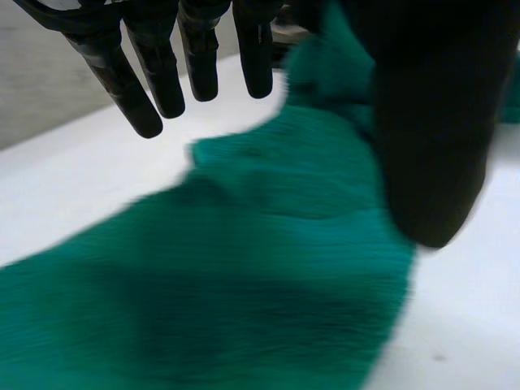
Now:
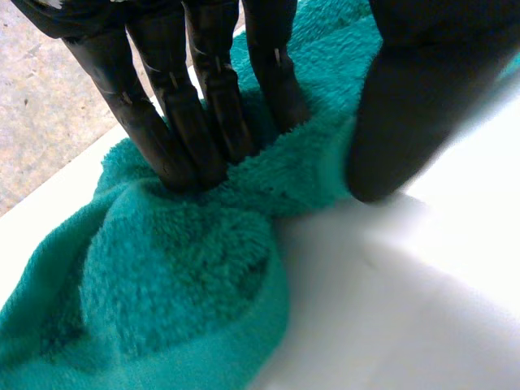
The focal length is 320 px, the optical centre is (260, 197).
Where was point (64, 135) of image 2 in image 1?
out of view
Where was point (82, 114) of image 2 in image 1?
out of view
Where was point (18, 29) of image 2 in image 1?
out of view
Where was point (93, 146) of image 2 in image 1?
out of view
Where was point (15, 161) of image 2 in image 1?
out of view
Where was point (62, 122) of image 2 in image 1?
out of view
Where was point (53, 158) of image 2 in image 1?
out of view
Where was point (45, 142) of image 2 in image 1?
out of view
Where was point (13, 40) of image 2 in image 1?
out of view
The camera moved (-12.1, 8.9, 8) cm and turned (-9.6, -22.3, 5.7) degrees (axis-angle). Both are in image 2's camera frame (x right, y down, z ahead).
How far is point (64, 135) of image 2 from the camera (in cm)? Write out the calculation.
Same point in image 1: out of view, so can't triangulate
Depth by eye ≈ 49.2 cm
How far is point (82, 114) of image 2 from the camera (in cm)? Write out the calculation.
Same point in image 1: out of view, so can't triangulate
Depth by eye ≈ 49.7 cm
